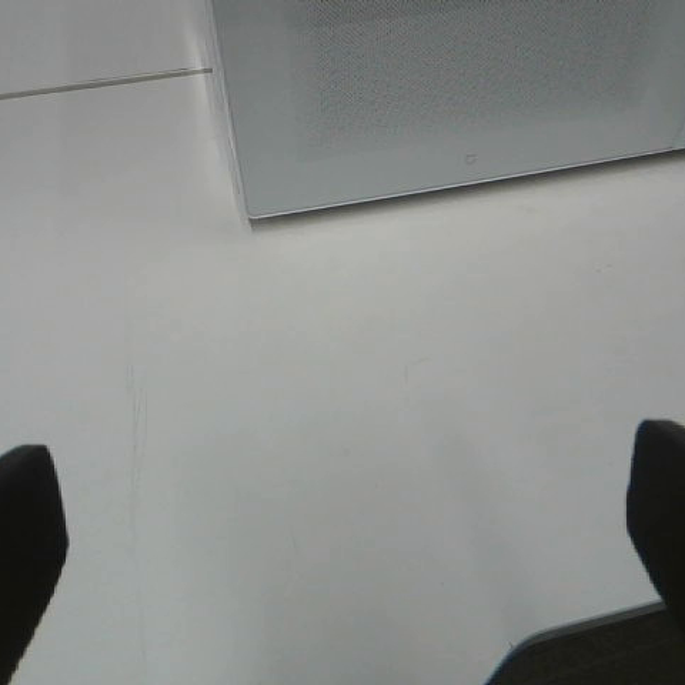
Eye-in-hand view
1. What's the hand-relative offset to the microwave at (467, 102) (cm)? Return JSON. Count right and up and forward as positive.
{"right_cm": 8.7, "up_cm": 3.4, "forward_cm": 40.6}
